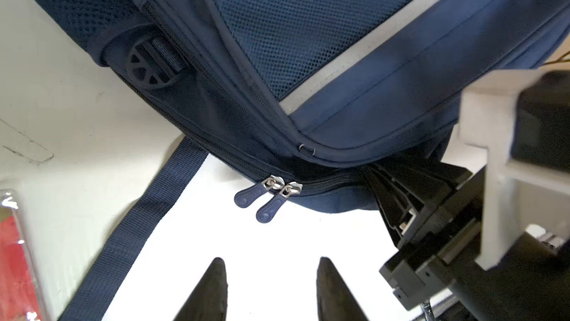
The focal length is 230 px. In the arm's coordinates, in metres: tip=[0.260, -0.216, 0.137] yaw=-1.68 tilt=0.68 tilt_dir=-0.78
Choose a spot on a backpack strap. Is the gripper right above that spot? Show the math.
Backpack strap: pixel (80, 319)
Where the gripper would land: (211, 206)
Error right in the image ≈ -0.091 m
Error up in the image ≈ -0.064 m
Image right, in the arm's axes = (cos(yaw), sin(yaw)) = (cos(-1.68), sin(-1.68)) = (-0.109, -0.994)
Image up, in the arm's axes = (-sin(yaw), cos(yaw)) = (0.994, -0.109)
Move = error right × image right + error up × image up = -0.091 × (-0.109, -0.994) + (-0.064) × (0.994, -0.109) = (-0.054, 0.097) m
New position = tip + move = (0.260, -0.216) + (-0.054, 0.097) = (0.206, -0.119) m
Distance to move = √((-0.054)² + 0.097²) = 0.111 m
Lined up (within 0.02 m)? 0.111 ≥ 0.02, so no
